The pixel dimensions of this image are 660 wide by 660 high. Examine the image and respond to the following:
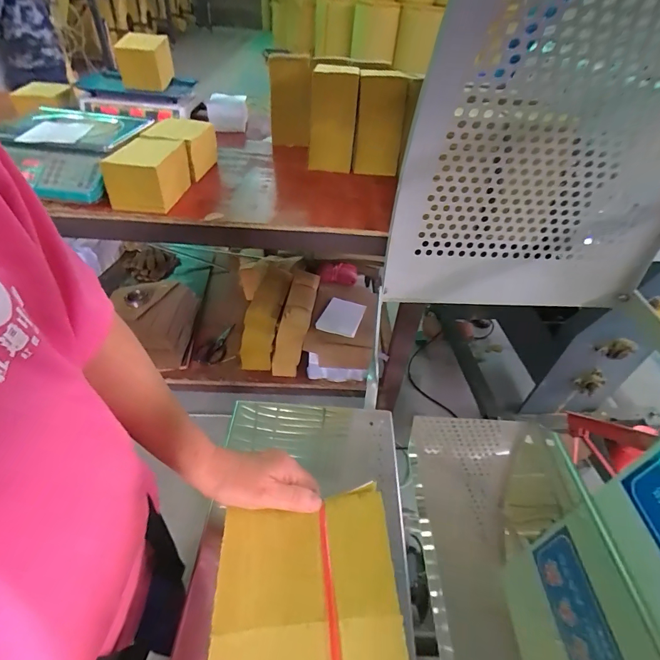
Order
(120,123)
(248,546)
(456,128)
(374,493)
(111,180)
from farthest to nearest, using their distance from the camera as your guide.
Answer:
(120,123)
(111,180)
(456,128)
(374,493)
(248,546)

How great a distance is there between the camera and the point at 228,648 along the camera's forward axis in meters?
0.301

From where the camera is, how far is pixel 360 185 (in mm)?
966

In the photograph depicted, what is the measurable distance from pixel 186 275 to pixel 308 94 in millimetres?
856

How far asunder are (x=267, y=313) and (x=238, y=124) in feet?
2.126

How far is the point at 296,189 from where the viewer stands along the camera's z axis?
93.1cm

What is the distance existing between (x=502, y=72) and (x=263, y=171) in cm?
62.4

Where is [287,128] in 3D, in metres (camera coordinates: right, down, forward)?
(-0.128, -0.611, 1.120)

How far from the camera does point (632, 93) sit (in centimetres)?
47.4

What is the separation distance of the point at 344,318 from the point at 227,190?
451 mm

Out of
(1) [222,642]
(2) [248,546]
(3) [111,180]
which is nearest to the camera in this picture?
(1) [222,642]

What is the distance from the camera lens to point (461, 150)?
54.1cm

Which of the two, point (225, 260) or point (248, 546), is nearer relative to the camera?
point (248, 546)

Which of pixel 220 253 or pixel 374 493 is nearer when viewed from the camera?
pixel 374 493

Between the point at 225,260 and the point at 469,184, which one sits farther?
the point at 225,260

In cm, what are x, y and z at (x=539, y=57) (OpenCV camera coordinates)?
(25.5, -33.1, 44.9)

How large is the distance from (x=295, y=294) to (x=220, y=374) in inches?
13.19

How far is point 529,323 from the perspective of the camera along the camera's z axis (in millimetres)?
1341

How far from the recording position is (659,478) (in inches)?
16.71

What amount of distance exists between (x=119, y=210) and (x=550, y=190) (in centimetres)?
80.1

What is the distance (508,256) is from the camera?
66.9cm

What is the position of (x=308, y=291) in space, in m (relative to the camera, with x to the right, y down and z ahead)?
(-0.065, -0.116, 1.116)

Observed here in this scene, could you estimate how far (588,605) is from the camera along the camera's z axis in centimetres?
51.9
